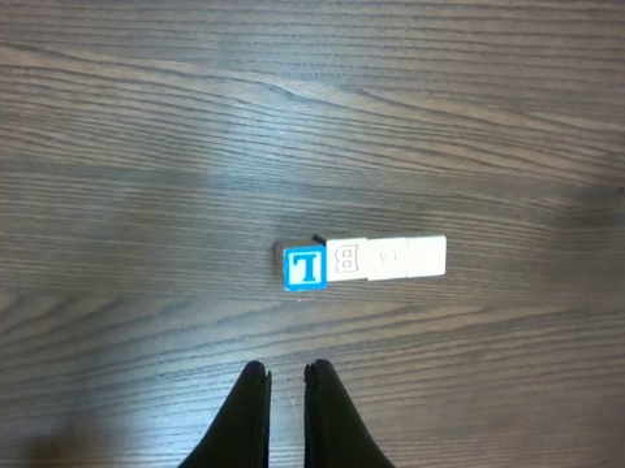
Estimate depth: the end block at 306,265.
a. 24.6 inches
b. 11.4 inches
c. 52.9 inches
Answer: b
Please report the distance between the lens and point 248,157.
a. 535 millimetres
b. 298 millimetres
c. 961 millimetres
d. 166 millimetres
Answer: b
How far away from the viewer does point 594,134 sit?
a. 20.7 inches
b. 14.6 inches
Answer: b
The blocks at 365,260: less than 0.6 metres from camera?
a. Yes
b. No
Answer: a
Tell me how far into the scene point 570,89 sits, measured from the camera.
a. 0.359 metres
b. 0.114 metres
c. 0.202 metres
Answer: a
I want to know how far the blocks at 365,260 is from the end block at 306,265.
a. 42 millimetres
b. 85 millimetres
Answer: a
